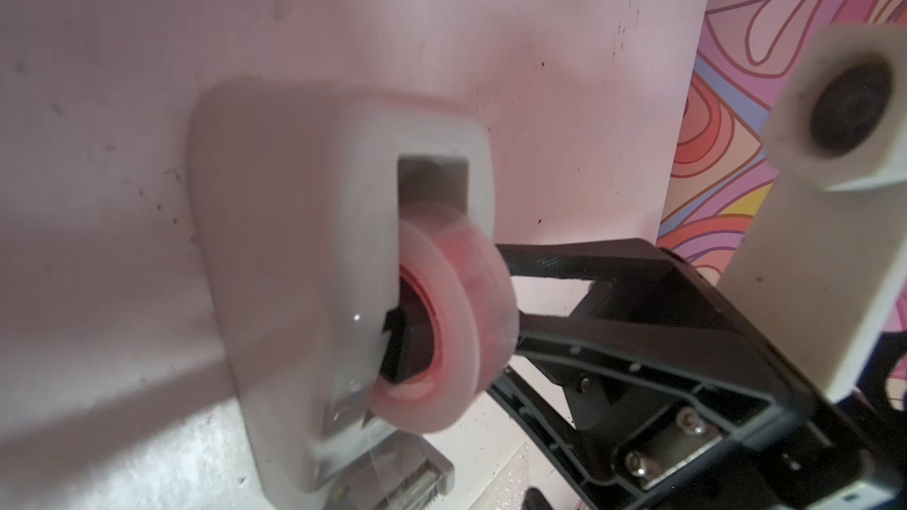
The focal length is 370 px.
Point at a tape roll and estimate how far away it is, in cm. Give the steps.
Pixel: (451, 261)
Opposite edges: (433, 431), (467, 219)
Apparent size = √((467 − 433)² + (431 − 219)²) = 215 px
Physical size ≈ 4.5 cm
Depth = focal length × physical size ÷ apparent size = 370 × 4.5 ÷ 215 = 7.7 cm
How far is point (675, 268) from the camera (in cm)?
13.2
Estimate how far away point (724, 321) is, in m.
0.11
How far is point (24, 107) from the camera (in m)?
0.06
